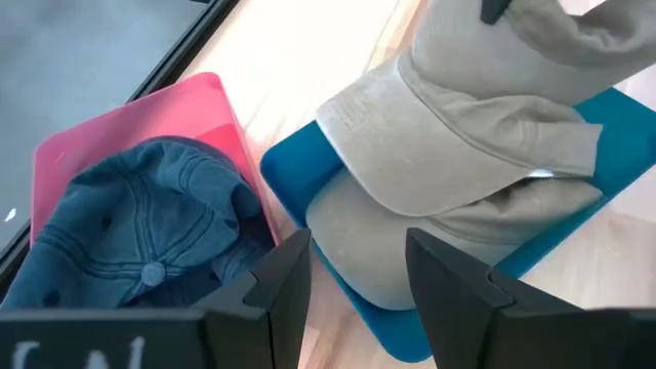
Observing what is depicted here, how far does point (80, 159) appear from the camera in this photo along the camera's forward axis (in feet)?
1.062

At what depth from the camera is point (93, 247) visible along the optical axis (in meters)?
0.258

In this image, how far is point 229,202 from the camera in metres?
0.228

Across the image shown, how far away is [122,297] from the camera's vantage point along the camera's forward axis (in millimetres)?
243

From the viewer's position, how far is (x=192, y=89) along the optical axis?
13.09 inches

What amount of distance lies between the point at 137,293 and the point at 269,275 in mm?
219

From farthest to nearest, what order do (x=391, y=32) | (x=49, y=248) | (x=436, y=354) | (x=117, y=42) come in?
(x=117, y=42) → (x=391, y=32) → (x=49, y=248) → (x=436, y=354)

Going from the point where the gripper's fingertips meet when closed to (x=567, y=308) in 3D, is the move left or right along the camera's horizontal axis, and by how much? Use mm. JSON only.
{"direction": "right", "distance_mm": 32}

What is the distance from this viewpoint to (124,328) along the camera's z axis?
0.114 feet

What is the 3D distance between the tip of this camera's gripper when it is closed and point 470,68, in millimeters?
174

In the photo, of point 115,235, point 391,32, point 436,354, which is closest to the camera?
point 436,354

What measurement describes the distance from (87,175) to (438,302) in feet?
0.960

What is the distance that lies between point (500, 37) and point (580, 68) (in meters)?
0.057

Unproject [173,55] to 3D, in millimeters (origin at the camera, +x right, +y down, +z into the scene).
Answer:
(-195, -164, 410)

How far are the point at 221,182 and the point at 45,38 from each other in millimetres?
2436

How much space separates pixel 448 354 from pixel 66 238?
0.274 metres

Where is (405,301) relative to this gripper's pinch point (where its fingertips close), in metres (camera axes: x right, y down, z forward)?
(0.041, 0.060, 0.119)

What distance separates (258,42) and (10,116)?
1943 millimetres

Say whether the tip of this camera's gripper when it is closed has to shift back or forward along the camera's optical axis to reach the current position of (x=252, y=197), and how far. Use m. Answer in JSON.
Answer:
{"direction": "forward", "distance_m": 0.131}

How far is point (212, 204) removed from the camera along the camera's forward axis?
0.766 feet

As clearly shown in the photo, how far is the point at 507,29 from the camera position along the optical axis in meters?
0.214

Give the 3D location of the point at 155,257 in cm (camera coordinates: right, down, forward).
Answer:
(-13.3, 5.3, 24.9)

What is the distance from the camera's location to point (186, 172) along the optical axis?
242 millimetres

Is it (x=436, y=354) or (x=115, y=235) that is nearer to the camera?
(x=436, y=354)

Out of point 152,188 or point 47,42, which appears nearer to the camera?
point 152,188

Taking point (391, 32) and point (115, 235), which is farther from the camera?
point (391, 32)

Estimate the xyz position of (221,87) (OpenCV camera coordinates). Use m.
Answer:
(-0.109, -0.100, 0.330)
